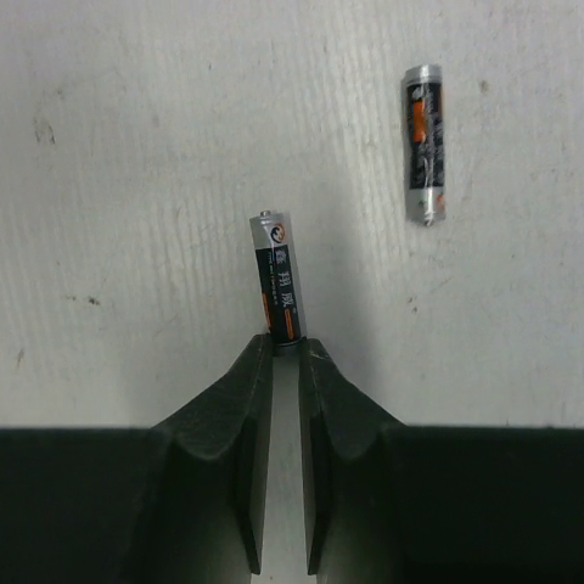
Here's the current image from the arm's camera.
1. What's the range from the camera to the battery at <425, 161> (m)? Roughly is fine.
0.14 meters
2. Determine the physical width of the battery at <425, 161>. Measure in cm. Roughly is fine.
1 centimeter
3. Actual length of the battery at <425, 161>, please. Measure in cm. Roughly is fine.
4 centimeters
